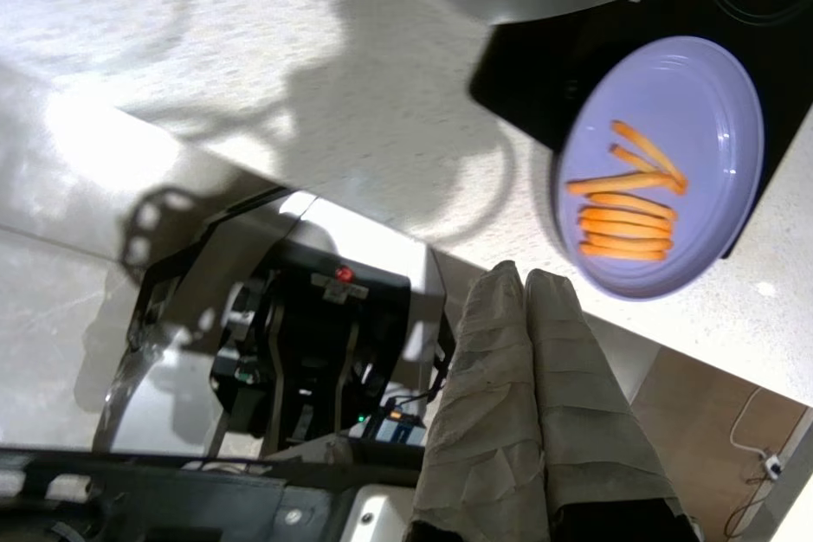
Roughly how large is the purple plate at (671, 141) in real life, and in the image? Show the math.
Real size: about 19.6 cm
Edge pixels: (609, 291), (713, 43)
Size in pixels = sqrt((713 - 609)^2 + (291 - 43)^2) = 269 px
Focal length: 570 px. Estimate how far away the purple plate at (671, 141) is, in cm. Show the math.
Depth = focal length * real size / size in pixels = 570 * 19.6 / 269 = 41.5 cm
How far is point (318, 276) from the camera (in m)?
0.987
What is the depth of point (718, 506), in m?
2.159
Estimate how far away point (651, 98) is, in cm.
42.5
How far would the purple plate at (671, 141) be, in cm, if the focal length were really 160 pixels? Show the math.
Depth = focal length * real size / size in pixels = 160 * 19.6 / 269 = 11.7 cm
